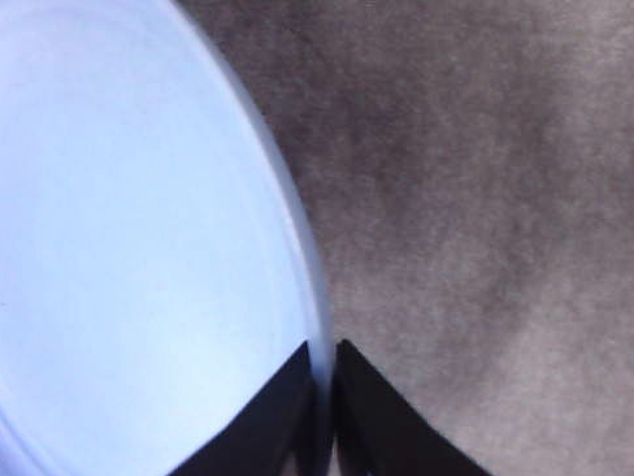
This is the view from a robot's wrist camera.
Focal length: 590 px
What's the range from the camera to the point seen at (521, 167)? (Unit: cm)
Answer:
About 18 centimeters.
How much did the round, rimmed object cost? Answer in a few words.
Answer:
Can't tell from the photo.
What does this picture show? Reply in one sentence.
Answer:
A close-up view shows part of a pale blue plate in front of a mottled grey-brown surface, with dark gripper fingertips at the bottom edge.
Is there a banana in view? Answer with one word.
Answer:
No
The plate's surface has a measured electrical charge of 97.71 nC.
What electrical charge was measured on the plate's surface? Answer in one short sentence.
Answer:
The measured charge on the plate's surface is 97.71 nC.
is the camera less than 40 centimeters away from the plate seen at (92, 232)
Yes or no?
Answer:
Yes.
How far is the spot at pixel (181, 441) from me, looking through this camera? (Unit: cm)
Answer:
About 17 centimeters.
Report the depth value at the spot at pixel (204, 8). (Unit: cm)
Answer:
About 23 centimeters.
